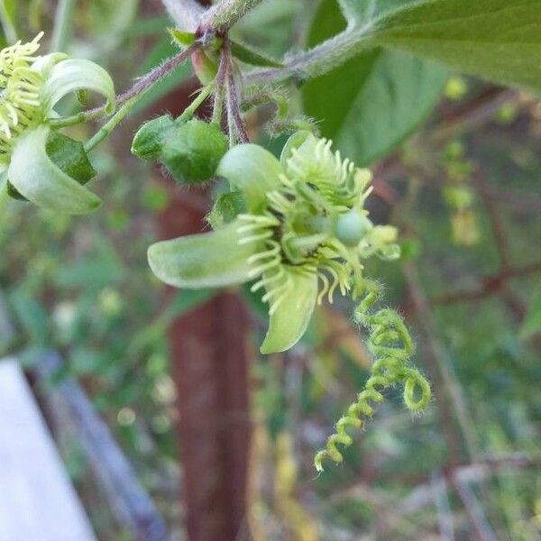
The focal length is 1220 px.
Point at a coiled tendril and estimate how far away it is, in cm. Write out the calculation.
Location: (382, 371)
Opposite edges: (341, 461), (395, 311)
Size in pixels = sqrt((395 - 341)^2 + (461 - 311)^2) = 159 px
Actual size ≈ 1.6 cm
Distance from the camera = focal length * actual size / size in pixels = 1220 * 1.6 / 159 = 12.3 cm
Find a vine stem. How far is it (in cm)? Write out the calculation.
Location: (133, 90)
Opposite edges: (52, 126), (200, 45)
Size in pixels = sqrt((200 - 52)^2 + (126 - 45)^2) = 169 px
Actual size ≈ 1.7 cm
Distance from the camera = focal length * actual size / size in pixels = 1220 * 1.7 / 169 = 12.3 cm
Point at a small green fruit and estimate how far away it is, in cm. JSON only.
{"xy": [194, 151], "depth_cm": 11.7}
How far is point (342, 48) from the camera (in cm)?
14.1
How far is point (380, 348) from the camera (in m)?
0.122
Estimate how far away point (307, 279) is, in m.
0.121
